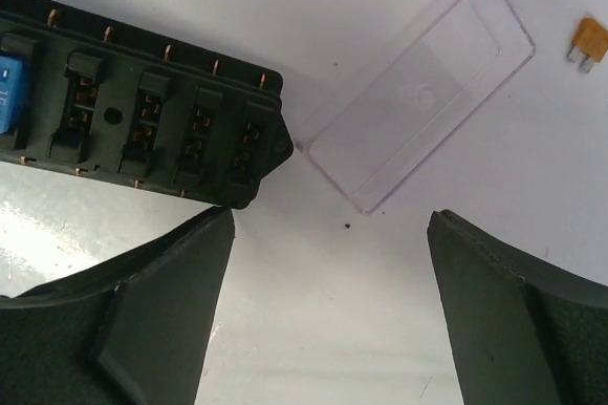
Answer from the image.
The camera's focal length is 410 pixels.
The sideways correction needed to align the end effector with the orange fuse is 12.1 cm right.
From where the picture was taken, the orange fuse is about 18.5 cm away.
